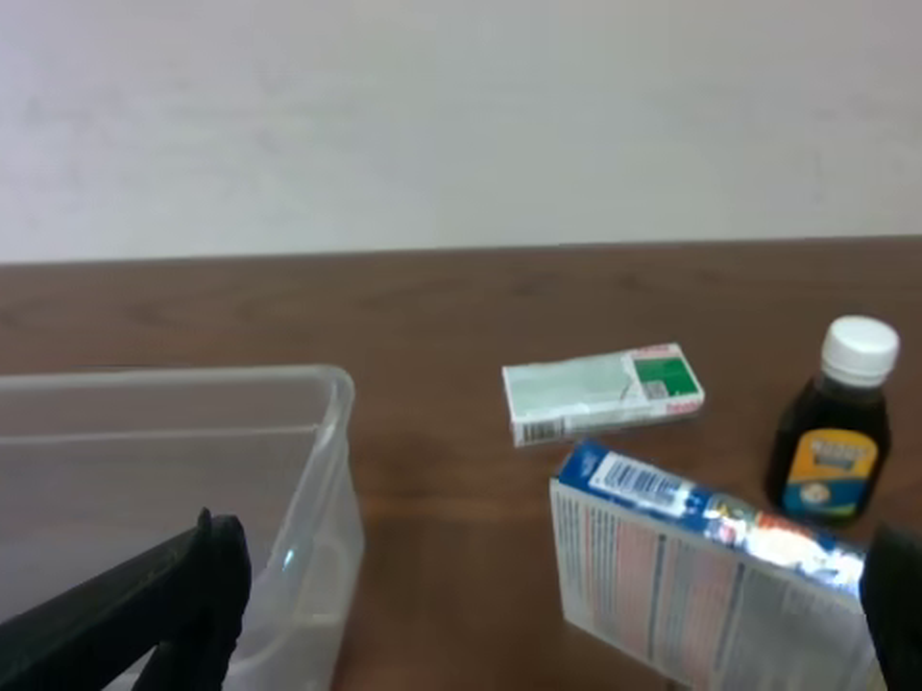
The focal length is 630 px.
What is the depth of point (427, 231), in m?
0.592
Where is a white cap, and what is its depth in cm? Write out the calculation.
Location: (859, 342)
Edges: (848, 385), (870, 319)
Size in the image = √((870 - 848)² + (385 - 319)²) = 70 px
True size ≈ 3.2 cm
Depth = focal length × true size / size in the image = 630 × 3.2 / 70 = 28.8 cm
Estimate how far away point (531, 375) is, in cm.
39.4
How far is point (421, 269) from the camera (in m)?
0.576
